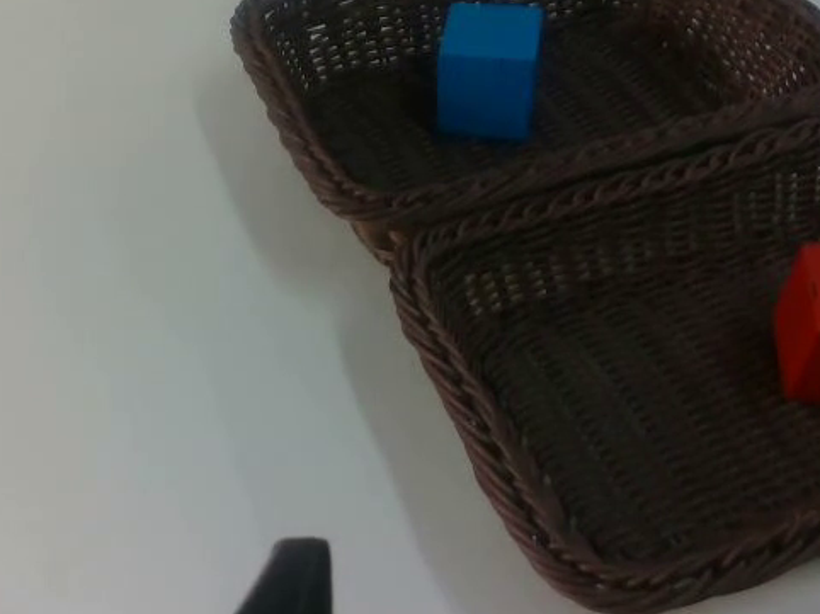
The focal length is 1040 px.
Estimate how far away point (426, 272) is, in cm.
44.7
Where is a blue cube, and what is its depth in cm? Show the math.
Location: (489, 46)
Edge pixels: (480, 137), (494, 5)
Size in the image = √((494 − 480)² + (137 − 5)²) = 133 px
True size ≈ 6.8 cm
Depth = focal length × true size ÷ size in the image = 1040 × 6.8 ÷ 133 = 53.2 cm
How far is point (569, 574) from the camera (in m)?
0.358
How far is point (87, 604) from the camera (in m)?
0.416
